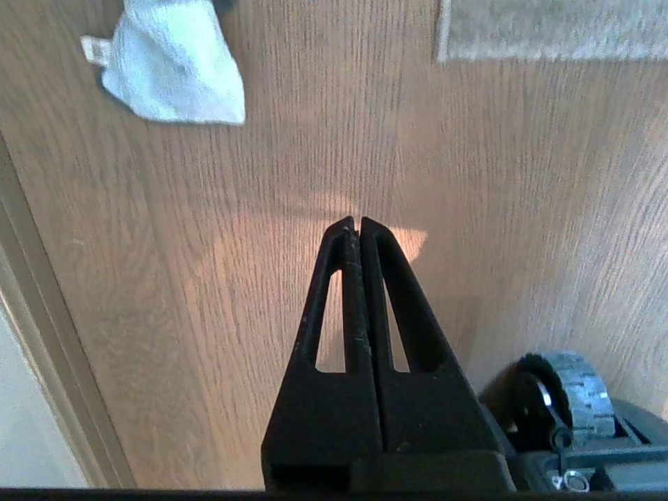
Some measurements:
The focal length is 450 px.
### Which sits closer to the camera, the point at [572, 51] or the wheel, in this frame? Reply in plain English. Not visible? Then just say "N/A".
Between the point at [572, 51] and the wheel, the one more in the foreground is the point at [572, 51].

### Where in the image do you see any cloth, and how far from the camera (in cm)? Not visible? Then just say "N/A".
[173, 69], 34.3 cm

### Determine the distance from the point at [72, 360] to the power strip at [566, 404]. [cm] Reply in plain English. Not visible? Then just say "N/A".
N/A

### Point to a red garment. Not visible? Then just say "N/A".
N/A

